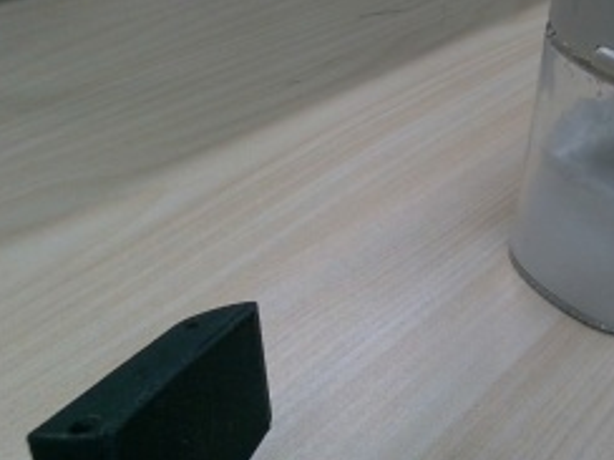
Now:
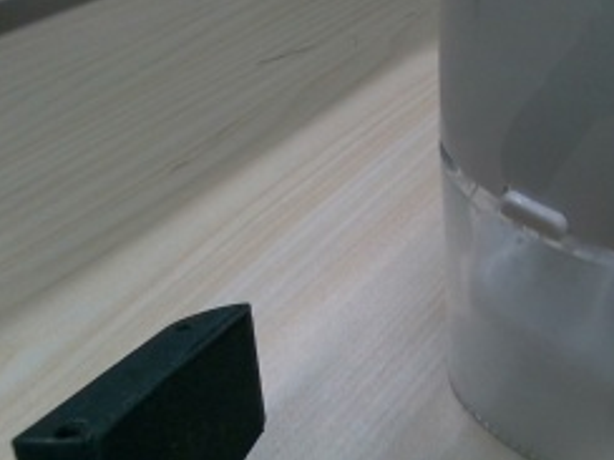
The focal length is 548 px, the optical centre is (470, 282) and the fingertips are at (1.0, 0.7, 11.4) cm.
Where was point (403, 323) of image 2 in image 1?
[475, 213]
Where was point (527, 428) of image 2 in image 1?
[574, 284]
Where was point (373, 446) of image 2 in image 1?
[437, 297]
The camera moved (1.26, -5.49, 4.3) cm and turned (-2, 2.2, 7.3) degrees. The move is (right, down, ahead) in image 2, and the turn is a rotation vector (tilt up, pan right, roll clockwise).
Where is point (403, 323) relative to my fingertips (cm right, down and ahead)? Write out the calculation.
Same point in image 1: (475, 213)
Lens distortion: small
Without the rotation = (475, 213) rotated by (2, -2.2, -7.3) degrees = (444, 195)
Disparity in y = 195 − 323 = -128 px
Pixels from centre = 195 − 282 = -87 px
Depth = (focal length × move down − pixels from centre × move ahead) / disparity = (548 × (-5.49) − (-87) × 4.3) / (-128) = (-3008.52 − (-374.1)) / (-128) = -2634.42 / (-128) = 20.6 cm
Right of the camera = (x − centre x) × depth / focal length = (403 − 470) × 20.6 / 548 = -2.5 cm
Down from the camera = (y − centre y) × depth / focal length = (323 − 282) × 20.6 / 548 = 1.5 cm
Offset = (right, down, depth) − fingertips = (-2.5, 1.5, 20.6) − (1.0, 0.7, 11.4) = (-3.5, 0.8, 9.2) cm
If I closed now, would that point be between the fingertips? no
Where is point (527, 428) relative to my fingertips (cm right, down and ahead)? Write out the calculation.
Same point in image 1: (574, 284)
Lens distortion: small
Without the rotation = (574, 284) rotated by (2, -2.2, -7.3) degrees = (551, 253)
Disparity in y = 253 − 428 = -175 px
Pixels from centre = 253 − 282 = -29 px
Depth = (focal length × move down − pixels from centre × move ahead) / disparity = (548 × (-5.49) − (-29) × 4.3) / (-175) = (-3008.52 − (-124.7)) / (-175) = -2883.82 / (-175) = 16.5 cm
Right of the camera = (x − centre x) × depth / focal length = (527 − 470) × 16.5 / 548 = 1.7 cm
Down from the camera = (y − centre y) × depth / focal length = (428 − 282) × 16.5 / 548 = 4.4 cm
Offset = (right, down, depth) − fingertips = (1.7, 4.4, 16.5) − (1.0, 0.7, 11.4) = (0.7, 3.7, 5.1) cm
If I closed now, would that point be between the fingertips? no
